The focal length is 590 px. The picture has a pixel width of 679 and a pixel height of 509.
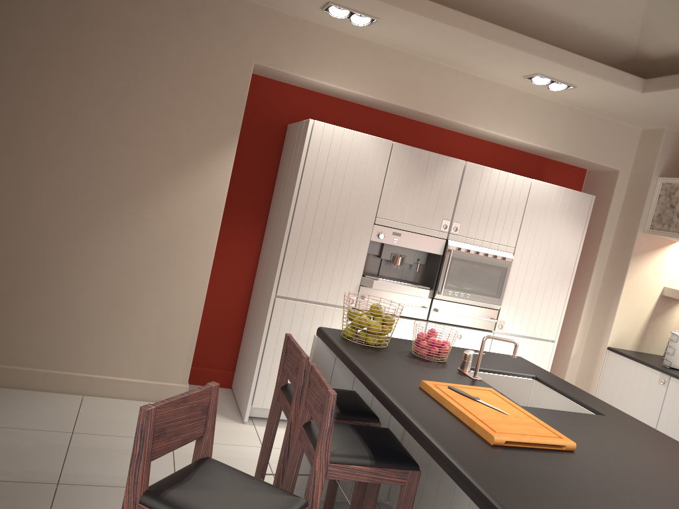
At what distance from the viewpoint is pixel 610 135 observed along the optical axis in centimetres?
528

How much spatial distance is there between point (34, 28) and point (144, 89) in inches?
29.6

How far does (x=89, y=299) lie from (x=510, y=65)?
3.48m

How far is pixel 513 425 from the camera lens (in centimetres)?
226

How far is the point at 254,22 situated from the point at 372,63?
3.07ft

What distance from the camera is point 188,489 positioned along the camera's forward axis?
1831 millimetres

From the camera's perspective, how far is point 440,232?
4.57 m

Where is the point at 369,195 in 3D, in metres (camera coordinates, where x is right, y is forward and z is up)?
(0.22, 4.35, 0.41)

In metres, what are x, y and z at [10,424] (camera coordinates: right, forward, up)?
(-1.99, 3.56, -1.05)

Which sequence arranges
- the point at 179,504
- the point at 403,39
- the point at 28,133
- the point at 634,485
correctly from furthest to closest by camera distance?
the point at 403,39 → the point at 28,133 → the point at 634,485 → the point at 179,504

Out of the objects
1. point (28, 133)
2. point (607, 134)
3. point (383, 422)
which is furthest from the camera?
point (607, 134)

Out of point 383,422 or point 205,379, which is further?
point 205,379

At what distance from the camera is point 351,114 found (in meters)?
4.97

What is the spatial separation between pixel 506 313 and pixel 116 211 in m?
3.14

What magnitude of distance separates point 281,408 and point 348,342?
49 centimetres

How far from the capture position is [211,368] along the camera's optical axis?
494 centimetres

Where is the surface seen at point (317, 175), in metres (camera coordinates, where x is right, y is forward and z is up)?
(-0.16, 4.20, 0.54)

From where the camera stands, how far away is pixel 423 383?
2584 millimetres

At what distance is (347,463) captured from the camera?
2.35 m

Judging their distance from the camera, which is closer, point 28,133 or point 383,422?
point 383,422

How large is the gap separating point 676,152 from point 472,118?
6.30 feet

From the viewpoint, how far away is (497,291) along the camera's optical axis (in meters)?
4.78

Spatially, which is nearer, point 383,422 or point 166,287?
point 383,422
